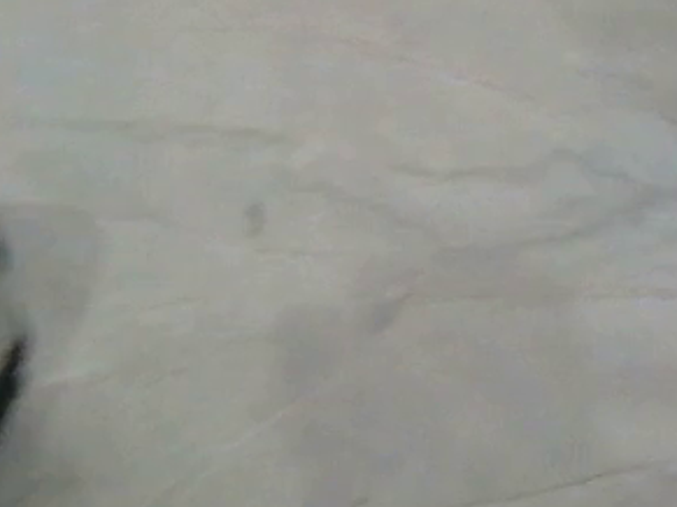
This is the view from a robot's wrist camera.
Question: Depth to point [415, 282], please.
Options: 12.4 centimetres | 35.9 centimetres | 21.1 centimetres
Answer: 21.1 centimetres

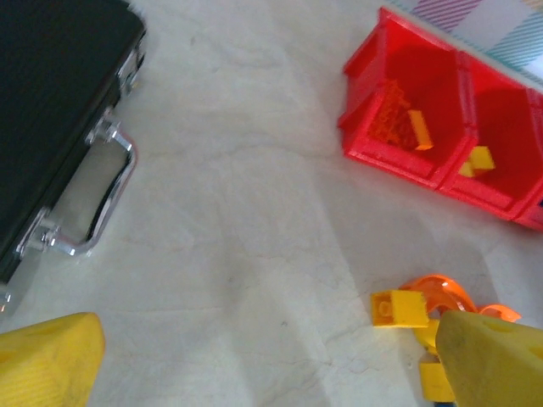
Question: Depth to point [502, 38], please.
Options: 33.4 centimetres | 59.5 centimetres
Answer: 59.5 centimetres

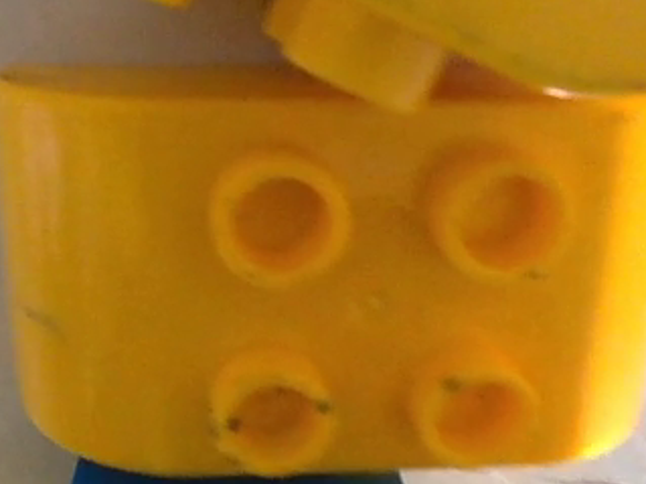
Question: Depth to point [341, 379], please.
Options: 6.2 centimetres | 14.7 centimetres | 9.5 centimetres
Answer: 6.2 centimetres

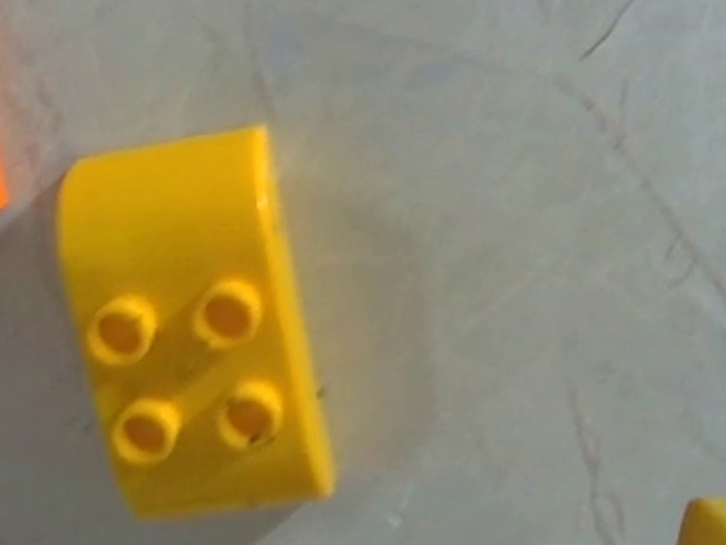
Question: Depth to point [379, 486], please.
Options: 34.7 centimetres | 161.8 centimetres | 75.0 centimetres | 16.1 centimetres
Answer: 16.1 centimetres

